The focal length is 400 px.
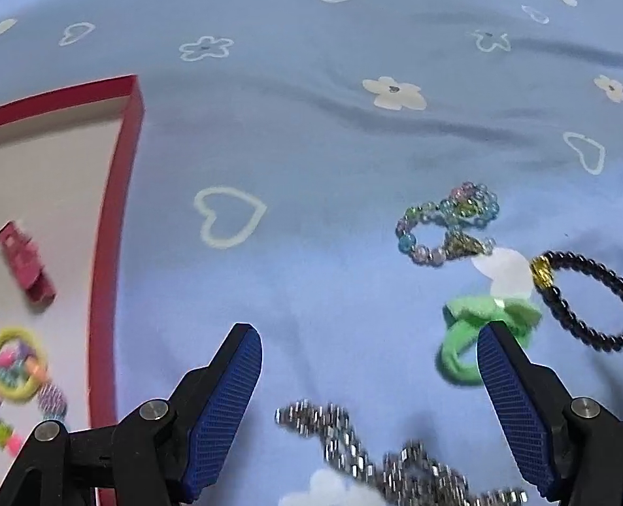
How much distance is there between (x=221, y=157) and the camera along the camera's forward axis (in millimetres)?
220

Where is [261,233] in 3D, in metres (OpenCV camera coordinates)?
(-0.025, -0.010, 0.197)

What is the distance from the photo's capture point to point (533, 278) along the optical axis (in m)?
0.187

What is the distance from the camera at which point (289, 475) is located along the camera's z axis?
14.1 centimetres

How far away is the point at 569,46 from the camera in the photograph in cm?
32.1

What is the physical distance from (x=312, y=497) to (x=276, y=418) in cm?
3.6

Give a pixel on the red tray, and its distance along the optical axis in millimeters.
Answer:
(116, 235), 185 millimeters

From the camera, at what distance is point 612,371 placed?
0.521 ft

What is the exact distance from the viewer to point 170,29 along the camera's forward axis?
0.283m

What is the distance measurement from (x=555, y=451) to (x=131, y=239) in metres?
0.196

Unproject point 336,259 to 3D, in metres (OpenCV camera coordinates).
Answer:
(0.012, 0.003, 0.192)

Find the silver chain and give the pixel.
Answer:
(397,471)

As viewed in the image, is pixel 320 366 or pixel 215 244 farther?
pixel 215 244

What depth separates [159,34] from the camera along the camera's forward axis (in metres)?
0.280

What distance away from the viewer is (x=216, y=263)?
0.617 ft

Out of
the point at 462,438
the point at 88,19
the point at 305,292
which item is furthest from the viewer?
the point at 88,19

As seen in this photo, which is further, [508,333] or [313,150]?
[313,150]

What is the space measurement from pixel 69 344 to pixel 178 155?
0.120 metres

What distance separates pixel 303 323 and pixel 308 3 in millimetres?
284
